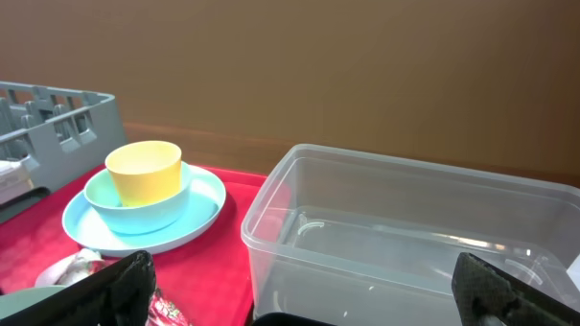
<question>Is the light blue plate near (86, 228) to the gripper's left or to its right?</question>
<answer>left</answer>
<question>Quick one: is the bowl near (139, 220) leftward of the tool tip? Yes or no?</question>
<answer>yes</answer>
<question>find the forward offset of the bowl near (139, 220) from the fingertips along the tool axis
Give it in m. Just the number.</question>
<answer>0.194</answer>
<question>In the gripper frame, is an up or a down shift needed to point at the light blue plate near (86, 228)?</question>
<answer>down</answer>
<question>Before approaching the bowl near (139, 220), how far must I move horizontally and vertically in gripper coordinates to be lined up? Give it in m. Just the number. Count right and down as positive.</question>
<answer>-0.175, 0.130</answer>
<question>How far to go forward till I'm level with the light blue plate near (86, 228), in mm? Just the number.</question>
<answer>211</answer>
